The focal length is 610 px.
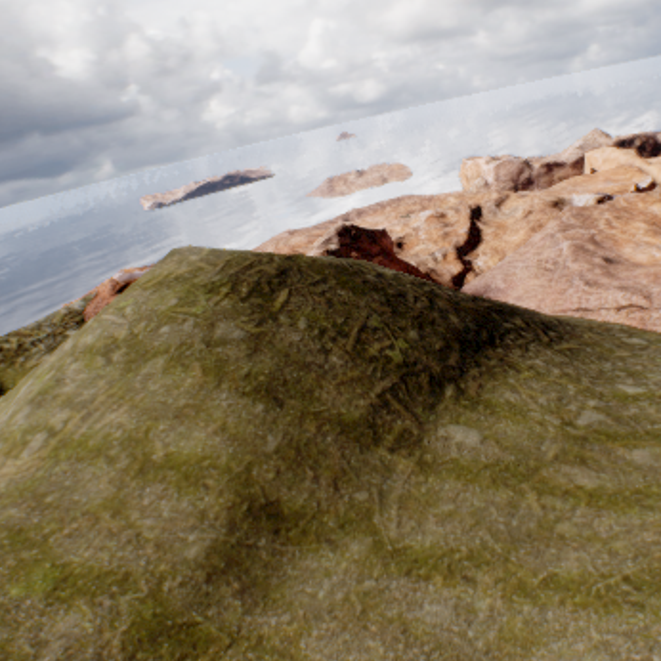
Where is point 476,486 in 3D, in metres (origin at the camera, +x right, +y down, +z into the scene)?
(3.51, 3.59, 14.72)

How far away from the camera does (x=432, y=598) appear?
12.1 meters

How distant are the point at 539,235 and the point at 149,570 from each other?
43.8 metres

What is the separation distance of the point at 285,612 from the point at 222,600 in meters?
1.29

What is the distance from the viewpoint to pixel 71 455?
17.1 meters

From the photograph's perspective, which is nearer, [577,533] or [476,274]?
[577,533]

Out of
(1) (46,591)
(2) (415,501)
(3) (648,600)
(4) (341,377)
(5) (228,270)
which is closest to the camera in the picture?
(3) (648,600)

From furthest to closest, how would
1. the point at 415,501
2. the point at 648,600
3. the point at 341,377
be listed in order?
the point at 341,377 → the point at 415,501 → the point at 648,600

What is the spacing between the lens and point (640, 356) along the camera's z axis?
23.9 m

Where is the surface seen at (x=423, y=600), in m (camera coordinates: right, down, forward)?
(1.81, 4.92, 12.06)

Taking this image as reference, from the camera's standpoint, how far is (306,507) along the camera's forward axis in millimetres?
14700

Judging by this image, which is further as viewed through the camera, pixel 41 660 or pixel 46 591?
pixel 46 591

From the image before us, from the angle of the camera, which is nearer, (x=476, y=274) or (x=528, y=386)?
(x=528, y=386)

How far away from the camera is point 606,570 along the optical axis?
38.1ft

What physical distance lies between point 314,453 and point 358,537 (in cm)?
270

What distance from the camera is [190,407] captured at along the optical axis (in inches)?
674

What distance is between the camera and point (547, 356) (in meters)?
21.4

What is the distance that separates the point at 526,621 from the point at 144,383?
1196 centimetres

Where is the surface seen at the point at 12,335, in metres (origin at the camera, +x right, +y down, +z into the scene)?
(-18.90, -0.08, 40.31)

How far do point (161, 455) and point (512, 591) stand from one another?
8761 mm

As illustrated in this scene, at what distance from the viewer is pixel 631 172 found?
71.2 meters

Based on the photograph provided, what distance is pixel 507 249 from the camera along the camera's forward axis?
55.7 metres

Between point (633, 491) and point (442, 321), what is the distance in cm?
936
